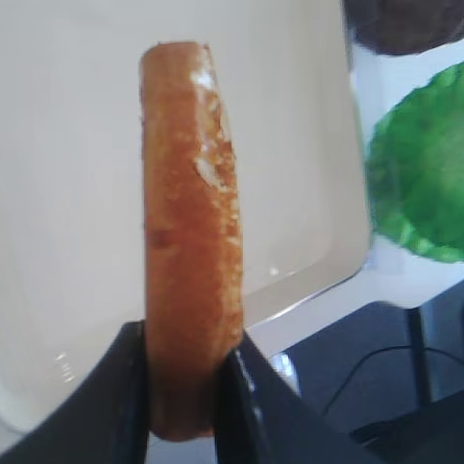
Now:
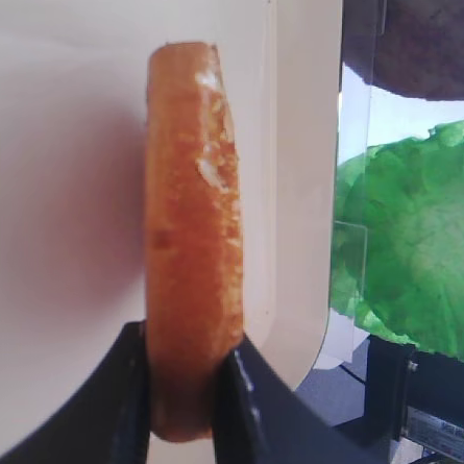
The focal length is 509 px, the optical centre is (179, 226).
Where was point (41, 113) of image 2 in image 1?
hidden
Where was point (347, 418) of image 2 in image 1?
[448, 391]
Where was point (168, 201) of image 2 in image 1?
moved
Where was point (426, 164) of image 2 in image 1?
[432, 103]
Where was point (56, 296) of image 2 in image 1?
hidden
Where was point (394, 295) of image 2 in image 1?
[432, 215]
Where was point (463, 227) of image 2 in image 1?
out of view
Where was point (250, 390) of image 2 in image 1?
on the gripper
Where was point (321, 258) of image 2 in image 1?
[357, 177]
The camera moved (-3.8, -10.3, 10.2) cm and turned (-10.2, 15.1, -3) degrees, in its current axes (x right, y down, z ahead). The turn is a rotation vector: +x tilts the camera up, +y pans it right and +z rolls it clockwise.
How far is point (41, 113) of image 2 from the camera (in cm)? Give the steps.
Same point in image 1: hidden, so can't triangulate
Depth ≈ 13.6 cm
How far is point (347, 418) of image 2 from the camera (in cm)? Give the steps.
Same point in image 1: (448, 391)
Lens distortion: small
With the camera's turn undone = (448, 391) rotated by (10.2, -15.1, 3) degrees = (282, 294)
Parallax in y = 294 - 418 = -124 px
Pixels from centre = 294 - 226 = 68 px
Depth = (focal length * move down - pixels from centre * move ahead) / parallax = (509 * (-10.3) - 68 * 10.2) / (-124) = (-5242.7 - 693.6) / (-124) = -5936.3 / (-124) = 47.9 cm
